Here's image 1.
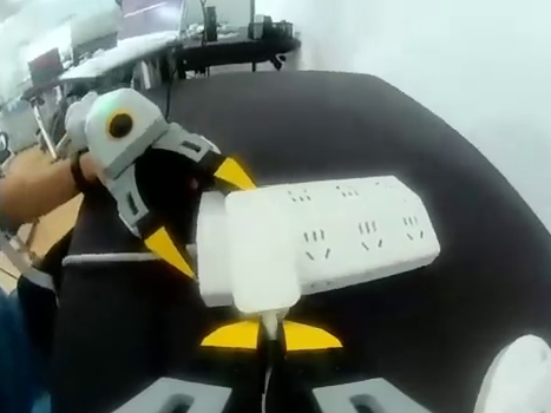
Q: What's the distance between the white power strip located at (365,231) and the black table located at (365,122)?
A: ~28.0 cm
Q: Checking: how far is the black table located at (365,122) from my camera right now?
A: ~39.6 cm
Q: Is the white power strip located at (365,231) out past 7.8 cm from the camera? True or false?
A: true
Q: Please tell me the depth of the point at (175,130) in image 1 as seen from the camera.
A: ~21.7 cm
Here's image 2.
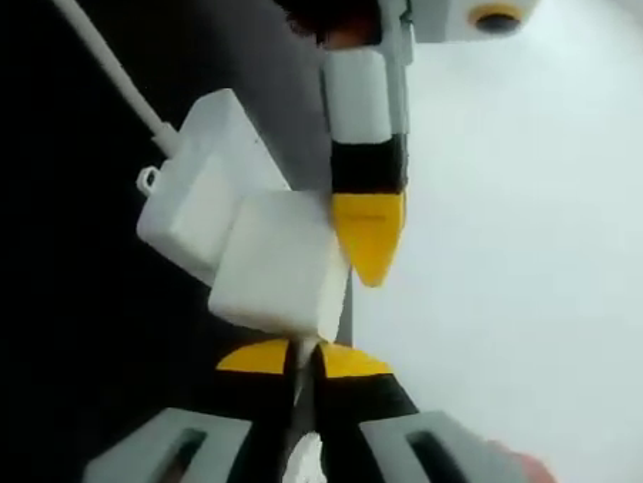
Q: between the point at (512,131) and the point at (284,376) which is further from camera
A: the point at (512,131)
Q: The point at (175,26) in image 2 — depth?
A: ~13.3 cm
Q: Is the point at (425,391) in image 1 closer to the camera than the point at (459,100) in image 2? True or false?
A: true
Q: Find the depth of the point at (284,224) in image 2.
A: ~13.0 cm
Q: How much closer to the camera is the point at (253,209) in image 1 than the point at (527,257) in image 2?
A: 42.0 cm
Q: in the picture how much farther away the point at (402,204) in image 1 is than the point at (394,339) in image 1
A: ~5.0 cm
